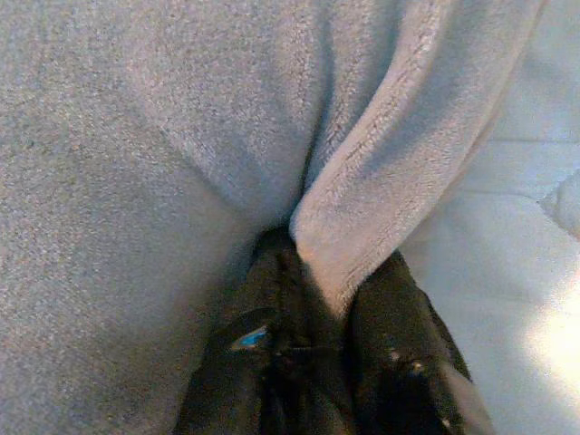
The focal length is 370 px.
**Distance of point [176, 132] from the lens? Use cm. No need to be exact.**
7 cm

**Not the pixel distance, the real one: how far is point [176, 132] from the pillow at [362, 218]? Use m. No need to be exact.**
0.04 m

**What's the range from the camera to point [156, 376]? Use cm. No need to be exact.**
7 cm

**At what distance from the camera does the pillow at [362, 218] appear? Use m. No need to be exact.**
0.07 m

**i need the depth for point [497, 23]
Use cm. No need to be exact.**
6 cm

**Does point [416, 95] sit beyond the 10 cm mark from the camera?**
no

